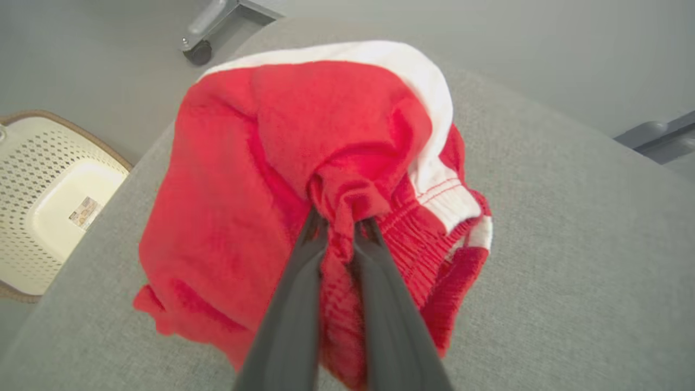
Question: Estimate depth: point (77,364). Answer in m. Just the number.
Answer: 0.159

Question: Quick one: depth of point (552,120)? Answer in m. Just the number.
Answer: 0.246

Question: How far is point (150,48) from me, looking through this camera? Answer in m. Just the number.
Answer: 0.679

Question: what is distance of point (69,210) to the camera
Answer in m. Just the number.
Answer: 0.475

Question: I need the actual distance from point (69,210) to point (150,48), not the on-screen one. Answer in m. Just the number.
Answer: 0.461

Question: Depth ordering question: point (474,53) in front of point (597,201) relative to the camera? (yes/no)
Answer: No.

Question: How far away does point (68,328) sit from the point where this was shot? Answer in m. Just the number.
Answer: 0.166

